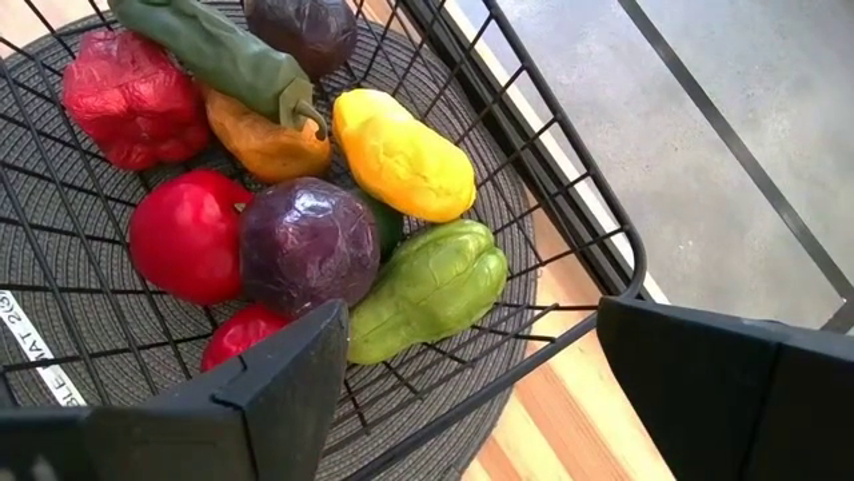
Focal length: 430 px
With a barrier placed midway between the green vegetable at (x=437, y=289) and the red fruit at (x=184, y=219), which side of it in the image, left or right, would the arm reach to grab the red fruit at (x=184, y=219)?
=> left
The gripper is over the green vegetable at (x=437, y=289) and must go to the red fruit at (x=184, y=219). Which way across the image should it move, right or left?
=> left
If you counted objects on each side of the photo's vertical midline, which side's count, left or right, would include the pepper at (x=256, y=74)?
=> left
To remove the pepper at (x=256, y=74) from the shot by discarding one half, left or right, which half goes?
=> left
